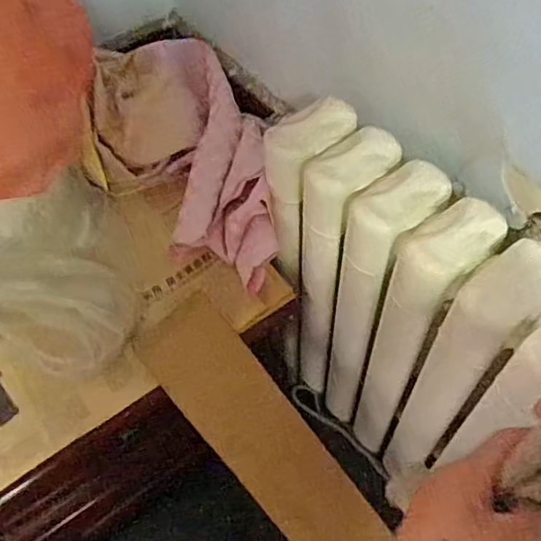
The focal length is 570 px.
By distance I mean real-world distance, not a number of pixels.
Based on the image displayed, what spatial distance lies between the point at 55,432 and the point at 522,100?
0.523 m

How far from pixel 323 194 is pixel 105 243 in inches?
11.92

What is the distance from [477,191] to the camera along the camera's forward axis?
0.520 m

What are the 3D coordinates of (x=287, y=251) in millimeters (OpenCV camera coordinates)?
(19, -21, 640)

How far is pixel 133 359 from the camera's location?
1.986 feet

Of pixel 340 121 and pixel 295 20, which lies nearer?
pixel 340 121

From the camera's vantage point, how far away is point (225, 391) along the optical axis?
617mm

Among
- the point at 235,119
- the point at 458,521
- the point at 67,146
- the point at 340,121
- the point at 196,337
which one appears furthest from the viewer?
the point at 235,119

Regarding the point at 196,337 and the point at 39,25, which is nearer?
the point at 39,25

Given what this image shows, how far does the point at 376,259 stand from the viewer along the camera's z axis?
505 millimetres

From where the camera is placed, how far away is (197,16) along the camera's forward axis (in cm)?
83.4

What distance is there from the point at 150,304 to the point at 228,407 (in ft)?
0.484

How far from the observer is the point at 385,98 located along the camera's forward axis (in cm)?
57.4

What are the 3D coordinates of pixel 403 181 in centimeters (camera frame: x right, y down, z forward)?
(11.8, -7.9, 50.4)

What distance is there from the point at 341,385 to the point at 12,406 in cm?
41.1

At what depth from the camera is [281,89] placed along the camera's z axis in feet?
2.322

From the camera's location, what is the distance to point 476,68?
45.8 centimetres

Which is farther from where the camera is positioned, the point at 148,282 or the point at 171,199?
the point at 171,199

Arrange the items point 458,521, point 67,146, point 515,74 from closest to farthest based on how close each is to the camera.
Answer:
point 458,521, point 515,74, point 67,146

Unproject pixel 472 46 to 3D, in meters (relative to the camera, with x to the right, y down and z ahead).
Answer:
(0.161, -0.178, 0.451)

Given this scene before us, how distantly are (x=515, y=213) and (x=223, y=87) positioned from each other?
1.370ft

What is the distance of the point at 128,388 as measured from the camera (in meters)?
0.598

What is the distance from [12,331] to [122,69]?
35.7cm
